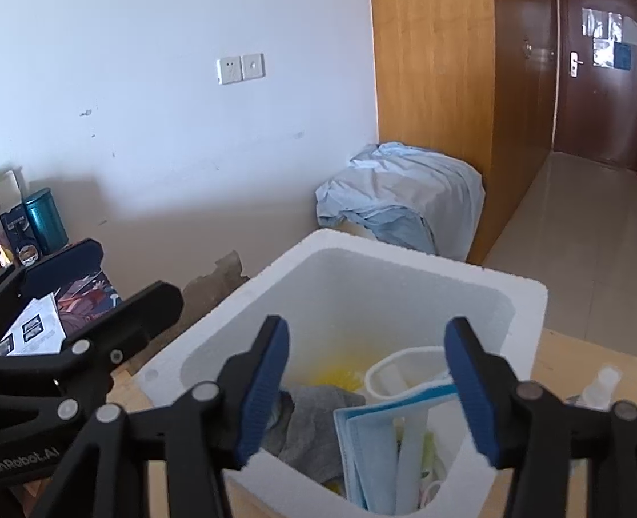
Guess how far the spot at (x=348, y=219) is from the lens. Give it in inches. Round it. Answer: 53 inches.
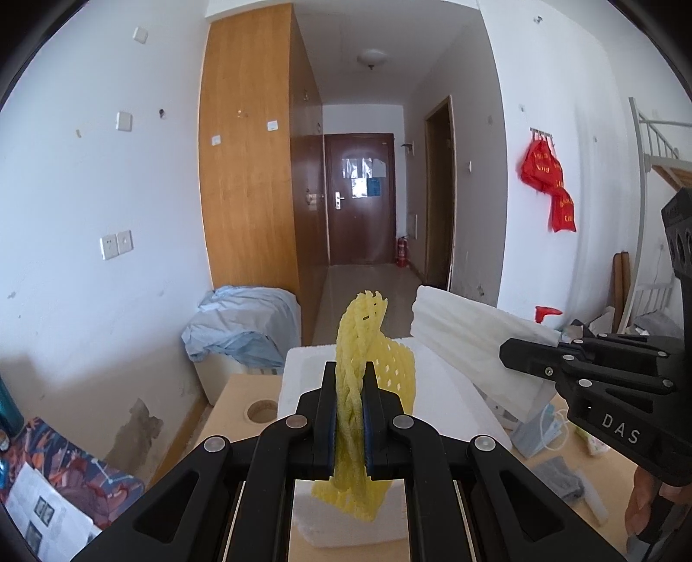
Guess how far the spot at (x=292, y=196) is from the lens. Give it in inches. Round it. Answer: 55 inches.
